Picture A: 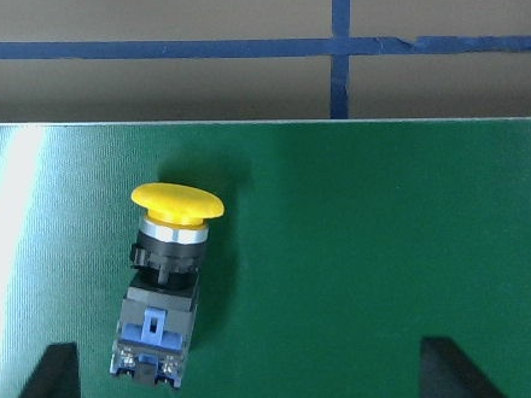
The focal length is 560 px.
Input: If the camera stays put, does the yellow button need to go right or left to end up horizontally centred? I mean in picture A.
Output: Right.
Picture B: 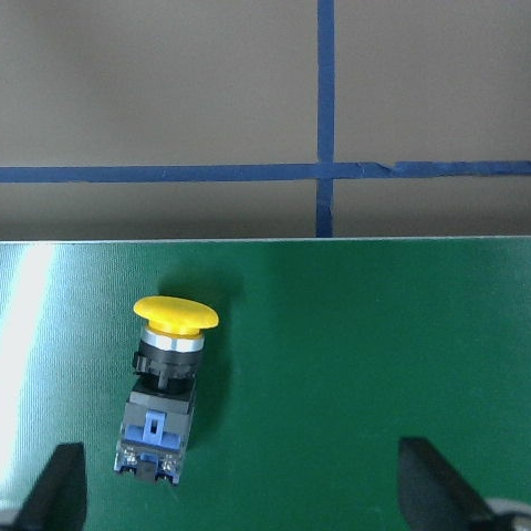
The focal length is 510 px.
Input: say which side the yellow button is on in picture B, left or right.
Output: Left.
